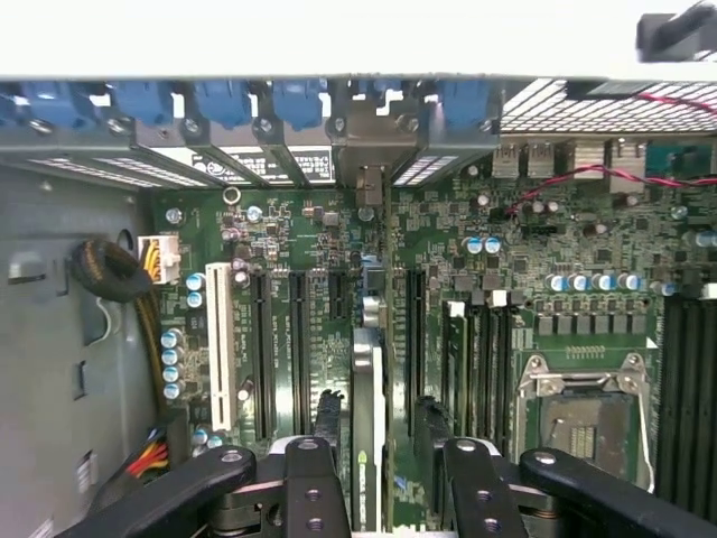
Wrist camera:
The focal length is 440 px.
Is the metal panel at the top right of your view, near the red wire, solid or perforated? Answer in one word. Perforated
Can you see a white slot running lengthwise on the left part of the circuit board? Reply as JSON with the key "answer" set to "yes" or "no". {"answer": "yes"}
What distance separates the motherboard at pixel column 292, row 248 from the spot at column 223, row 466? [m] 0.150
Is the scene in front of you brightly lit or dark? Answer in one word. Bright
